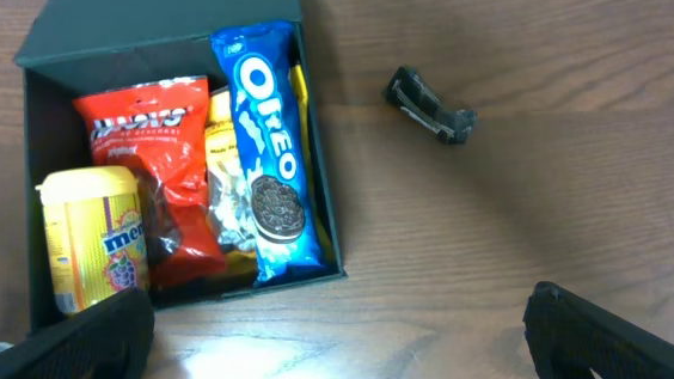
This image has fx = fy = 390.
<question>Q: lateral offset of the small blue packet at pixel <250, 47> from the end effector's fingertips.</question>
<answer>59 mm left</answer>
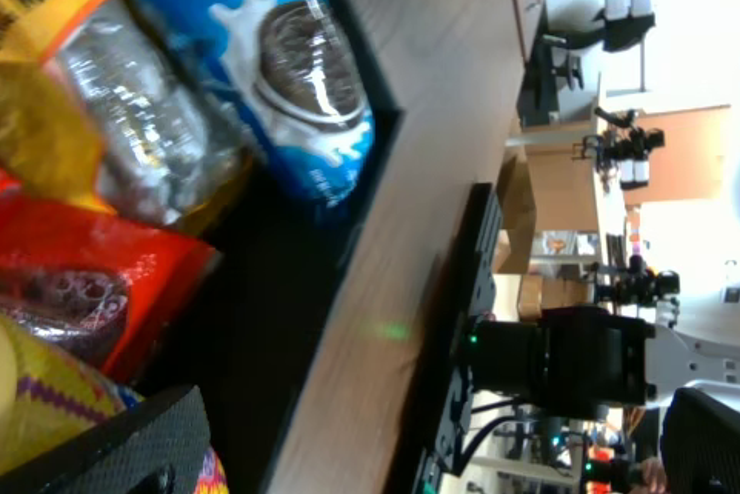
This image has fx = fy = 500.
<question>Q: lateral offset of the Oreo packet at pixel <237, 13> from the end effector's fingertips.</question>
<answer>47 mm left</answer>
